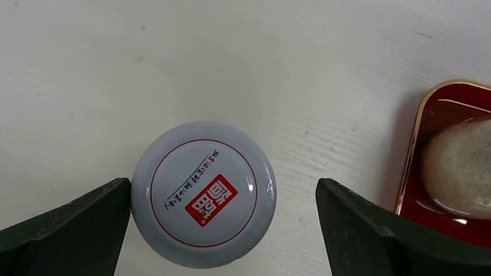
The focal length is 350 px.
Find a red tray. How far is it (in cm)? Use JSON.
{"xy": [457, 102], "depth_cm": 24.1}
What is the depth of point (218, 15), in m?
0.257
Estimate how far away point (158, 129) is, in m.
0.245
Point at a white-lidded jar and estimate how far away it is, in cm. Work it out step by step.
Pixel: (202, 191)
Endpoints: (204, 121), (204, 267)
Span in the image = 267 − 121 = 146 px
True span ≈ 6.1 cm
Depth = focal length × true span / span in the image = 350 × 6.1 / 146 = 14.6 cm
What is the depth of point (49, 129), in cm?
24.6
